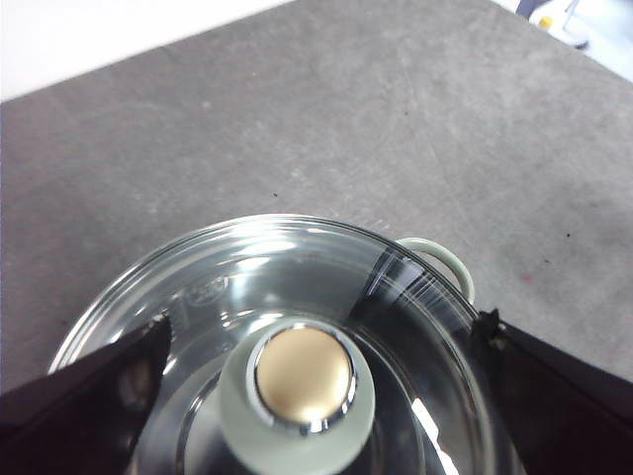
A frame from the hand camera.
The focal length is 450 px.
**How much further along its pointing direction must the tool tip go to reach the level of the lid in centimetres?**
The lid: 5 centimetres.

**The gripper should point straight at the lid. How far must it move in each in-plane direction in centimetres?**
Translate 0 centimetres to the left and 5 centimetres down.

